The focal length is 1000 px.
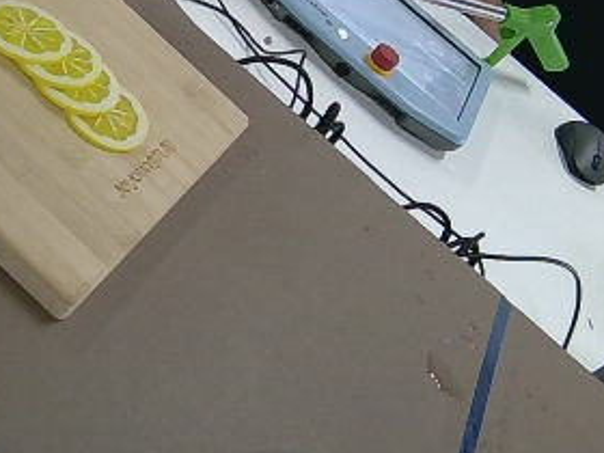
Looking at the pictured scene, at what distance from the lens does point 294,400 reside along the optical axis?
1.872 feet

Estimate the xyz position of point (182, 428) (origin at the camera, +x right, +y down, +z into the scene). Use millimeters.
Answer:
(-60, 100, 507)

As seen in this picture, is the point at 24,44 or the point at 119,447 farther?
the point at 24,44

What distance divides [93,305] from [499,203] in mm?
669

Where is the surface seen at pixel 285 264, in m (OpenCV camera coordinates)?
(-0.011, 0.023, 0.638)

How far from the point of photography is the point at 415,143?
3.500 ft

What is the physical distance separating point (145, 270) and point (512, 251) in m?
0.58

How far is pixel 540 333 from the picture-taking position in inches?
30.68

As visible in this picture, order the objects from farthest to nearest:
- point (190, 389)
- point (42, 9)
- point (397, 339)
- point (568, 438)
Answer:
point (568, 438)
point (397, 339)
point (42, 9)
point (190, 389)

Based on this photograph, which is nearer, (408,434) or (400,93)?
(408,434)

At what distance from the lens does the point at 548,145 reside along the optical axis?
1.28 metres

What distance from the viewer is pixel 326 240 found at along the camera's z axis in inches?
26.81

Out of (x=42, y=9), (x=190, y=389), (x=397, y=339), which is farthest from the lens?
(x=397, y=339)

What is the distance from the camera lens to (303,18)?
3.394 feet

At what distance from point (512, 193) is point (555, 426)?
1.499 ft

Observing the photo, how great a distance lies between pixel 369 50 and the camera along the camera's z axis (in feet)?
3.50

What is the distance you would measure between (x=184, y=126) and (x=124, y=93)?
0.159 feet

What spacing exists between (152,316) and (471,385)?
246 millimetres

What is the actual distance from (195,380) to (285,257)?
13.5 cm

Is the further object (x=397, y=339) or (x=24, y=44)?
(x=397, y=339)

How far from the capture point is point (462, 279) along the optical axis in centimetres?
75.9

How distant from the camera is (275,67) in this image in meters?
0.95

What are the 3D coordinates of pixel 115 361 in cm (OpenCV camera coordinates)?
(-9.4, 6.8, 50.4)
